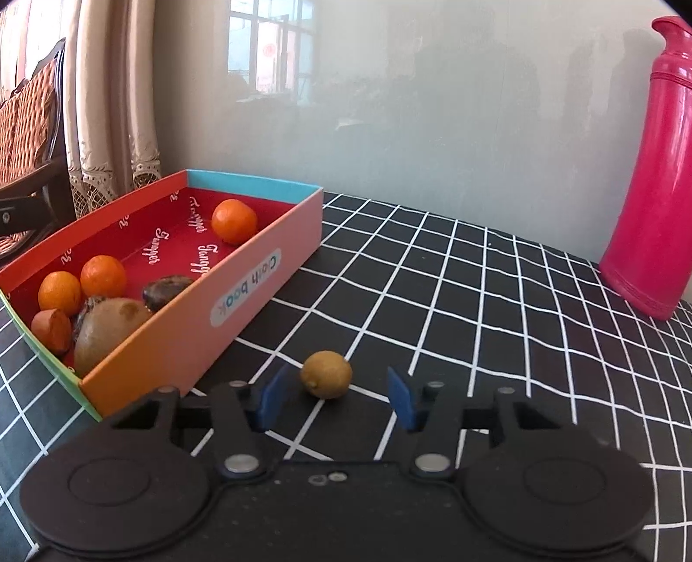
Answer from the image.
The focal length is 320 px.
Can you tell how much farther the camera is from the surface at (579, 239) than from the surface at (316, 205)?
a) 104 mm
b) 27 mm
c) 52 mm
d) 205 mm
a
Find the depth of the surface at (257, 414).
a) 120 mm
b) 82 mm
c) 56 mm
d) 176 mm
b
Work out how far the surface at (341, 212) is from the camera's viewpoint.
a) 638 mm
b) 385 mm
b
Is the surface at (332, 150) less than 700 mm away from where the picture was taken?
a) Yes
b) No
a
Camera distance of the surface at (569, 399)?
a) 407 mm
b) 261 mm
c) 168 mm
c
How far is the surface at (350, 309) from me, looking through this camera?
a) 1797 mm
b) 460 mm
c) 233 mm
d) 910 mm
c
